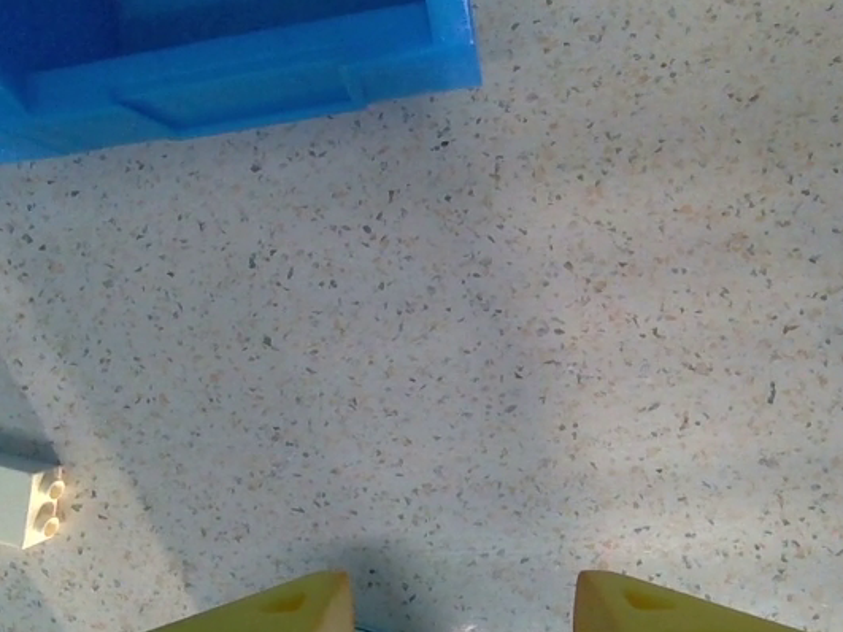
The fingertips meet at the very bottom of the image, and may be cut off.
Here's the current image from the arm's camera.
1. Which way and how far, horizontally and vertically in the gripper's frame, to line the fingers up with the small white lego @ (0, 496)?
7.2 in left and 3.2 in down
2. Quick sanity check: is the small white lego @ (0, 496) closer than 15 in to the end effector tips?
yes
